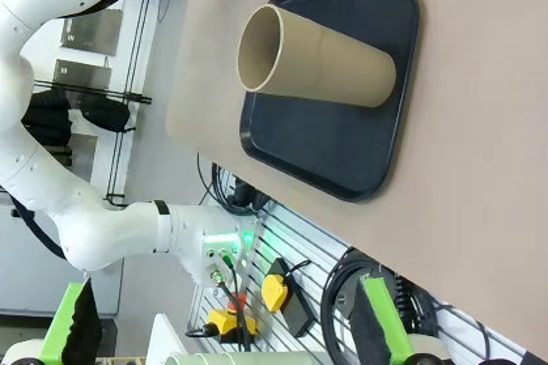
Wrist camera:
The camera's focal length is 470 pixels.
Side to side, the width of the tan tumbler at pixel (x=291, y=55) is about 2.8 in.
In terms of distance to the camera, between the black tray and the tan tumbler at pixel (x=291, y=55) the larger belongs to the black tray.
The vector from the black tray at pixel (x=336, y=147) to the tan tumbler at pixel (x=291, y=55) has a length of 7.6 in.
